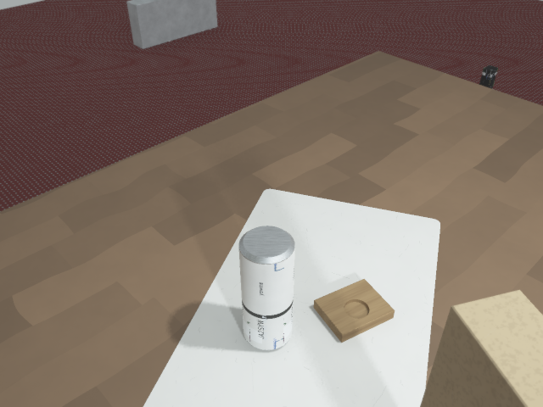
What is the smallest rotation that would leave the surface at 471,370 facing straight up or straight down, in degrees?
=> 90
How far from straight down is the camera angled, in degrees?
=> 52
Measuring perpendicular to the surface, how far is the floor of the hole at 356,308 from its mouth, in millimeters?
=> 5
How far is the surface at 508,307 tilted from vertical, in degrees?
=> 90
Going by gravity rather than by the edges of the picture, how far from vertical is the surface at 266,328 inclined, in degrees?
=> 0
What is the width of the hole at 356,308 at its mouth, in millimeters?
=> 28
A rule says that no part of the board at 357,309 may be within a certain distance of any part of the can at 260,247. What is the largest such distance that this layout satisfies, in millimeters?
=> 36
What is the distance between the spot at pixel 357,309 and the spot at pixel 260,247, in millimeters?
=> 168
